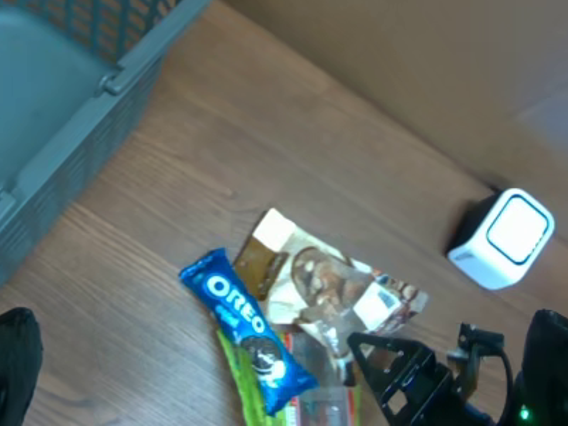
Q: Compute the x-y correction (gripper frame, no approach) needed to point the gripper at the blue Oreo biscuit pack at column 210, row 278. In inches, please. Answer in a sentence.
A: The alignment correction needed for the blue Oreo biscuit pack at column 210, row 278 in the tool frame is 3.1 inches to the left and 10.5 inches down.
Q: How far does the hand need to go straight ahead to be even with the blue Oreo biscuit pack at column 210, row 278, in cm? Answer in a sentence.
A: Only counting the approach direction, the blue Oreo biscuit pack at column 210, row 278 is forward of the fingertip plane by 35.0 centimeters.
